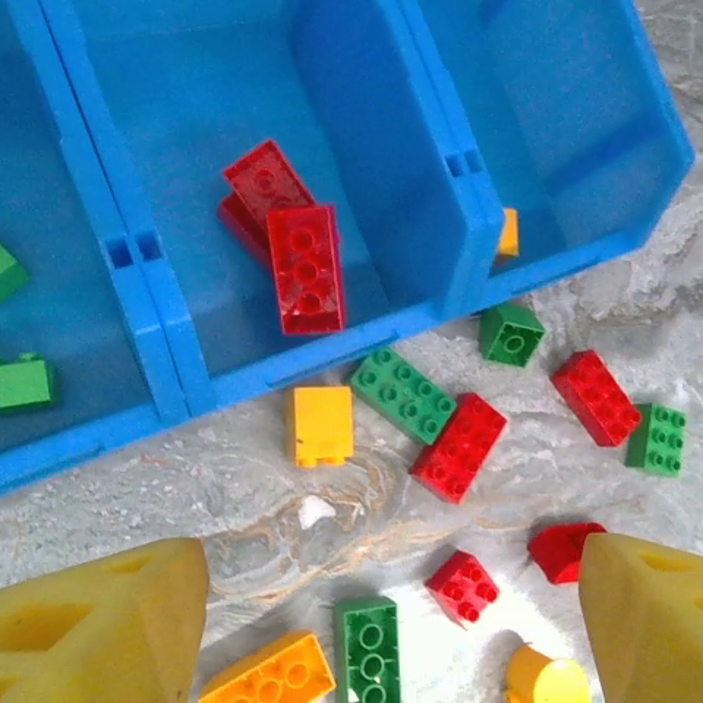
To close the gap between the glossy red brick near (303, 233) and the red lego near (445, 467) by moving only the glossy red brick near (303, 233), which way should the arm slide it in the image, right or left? right
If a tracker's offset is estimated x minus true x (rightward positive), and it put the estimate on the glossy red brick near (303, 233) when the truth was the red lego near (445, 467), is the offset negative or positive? negative
